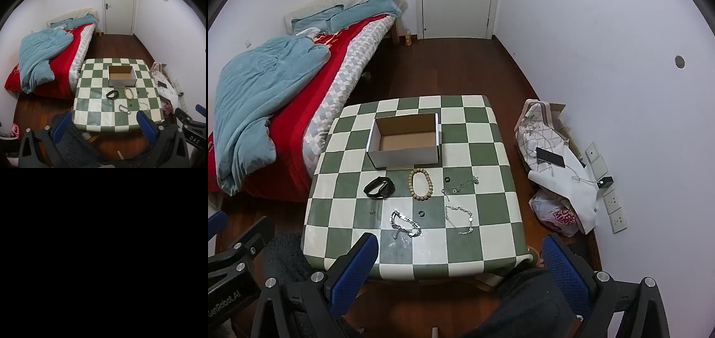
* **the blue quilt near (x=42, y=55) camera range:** 51 cm
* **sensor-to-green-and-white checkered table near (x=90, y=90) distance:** 50 cm
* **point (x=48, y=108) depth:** 88 cm
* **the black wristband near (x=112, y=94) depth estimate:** 48 cm
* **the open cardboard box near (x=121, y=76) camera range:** 55 cm
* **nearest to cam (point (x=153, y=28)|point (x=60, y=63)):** point (x=60, y=63)
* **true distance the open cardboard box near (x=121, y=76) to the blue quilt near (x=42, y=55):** 71 cm
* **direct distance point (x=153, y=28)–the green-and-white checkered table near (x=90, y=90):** 160 cm
